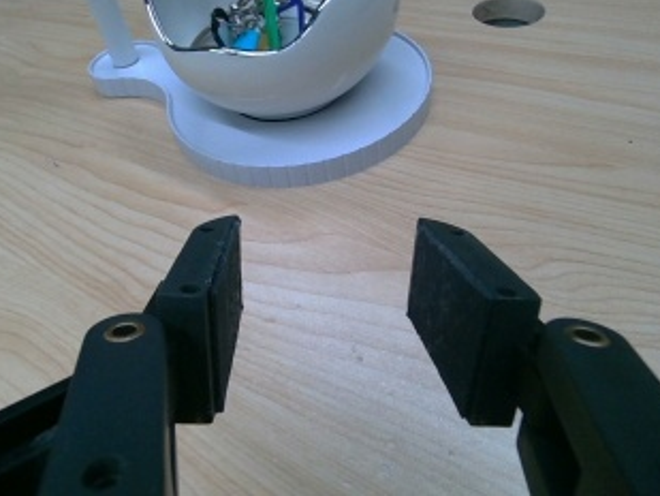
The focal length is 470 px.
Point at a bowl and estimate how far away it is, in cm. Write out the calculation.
Pixel: (276, 84)
Endpoints: (163, 51), (381, 51)
Size in pixels = 381 - 163 = 218 px
Real size ≈ 11.1 cm
Distance from the camera = focal length × real size / size in pixels = 470 × 11.1 / 218 = 23.9 cm
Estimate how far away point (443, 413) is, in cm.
16.7
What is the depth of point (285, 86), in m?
0.23
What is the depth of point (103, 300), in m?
0.22
